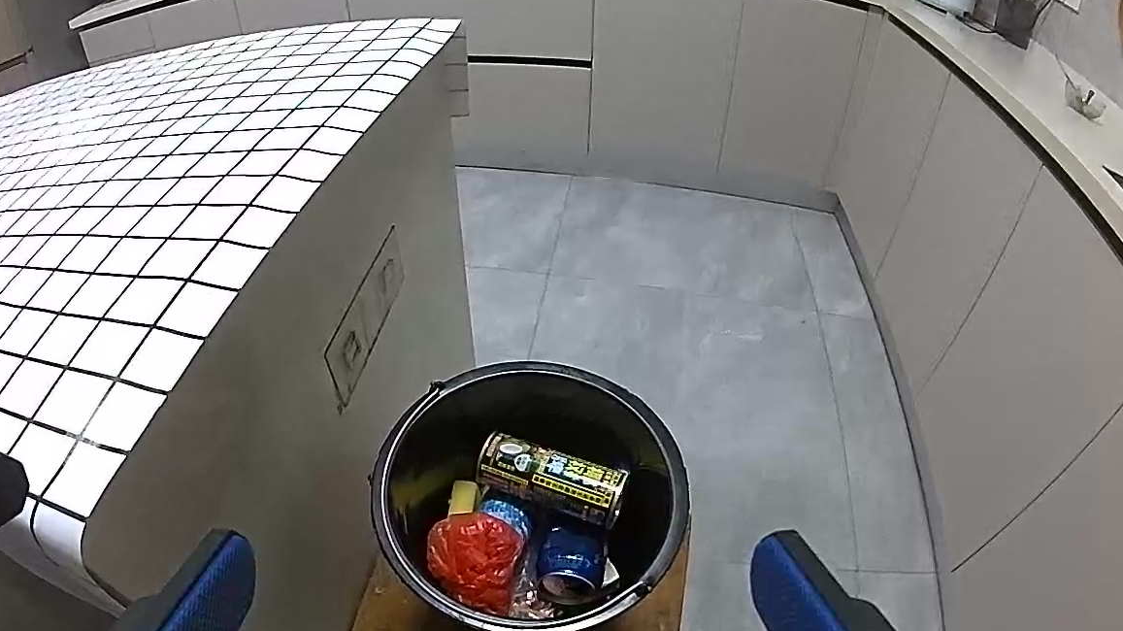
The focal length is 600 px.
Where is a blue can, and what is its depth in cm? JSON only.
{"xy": [571, 558], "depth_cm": 50.6}
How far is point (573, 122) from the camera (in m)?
1.796
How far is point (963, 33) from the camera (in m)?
1.030
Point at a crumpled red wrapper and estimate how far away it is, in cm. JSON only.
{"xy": [473, 561], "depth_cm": 48.8}
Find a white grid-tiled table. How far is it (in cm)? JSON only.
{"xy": [85, 217], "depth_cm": 37.5}
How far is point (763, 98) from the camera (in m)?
1.562
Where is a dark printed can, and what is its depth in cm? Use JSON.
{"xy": [555, 474], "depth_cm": 50.8}
